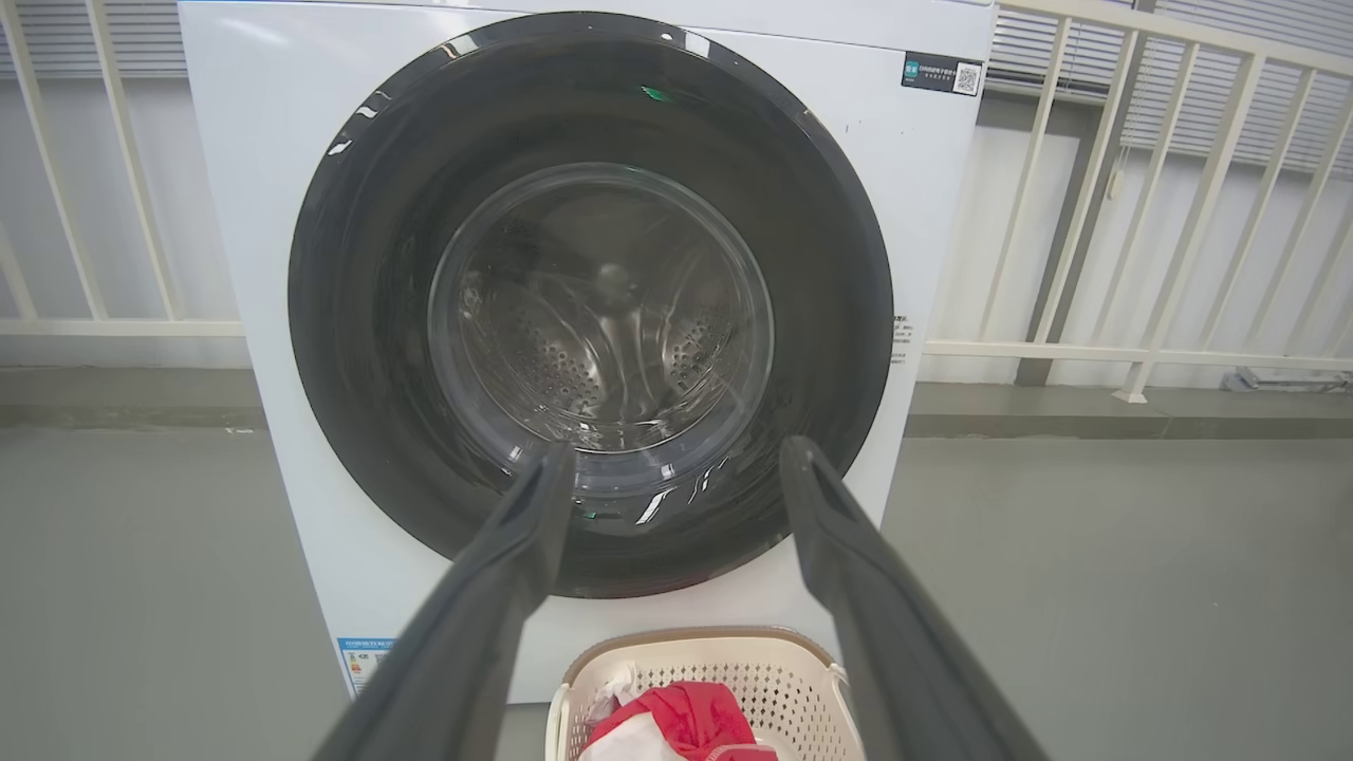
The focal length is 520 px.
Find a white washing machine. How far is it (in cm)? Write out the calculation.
Location: (585, 209)
Opposite edges: (251, 350), (919, 350)
Apparent size = 919 − 251 = 668 px
Actual size ≈ 59.6 cm
Distance = focal length × actual size ÷ apparent size = 520 × 59.6 ÷ 668 = 46.4 cm
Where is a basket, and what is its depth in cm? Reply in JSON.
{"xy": [782, 674], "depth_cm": 61.5}
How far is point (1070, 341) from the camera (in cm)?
145.1
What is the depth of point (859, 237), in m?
0.425
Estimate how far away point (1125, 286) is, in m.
1.370
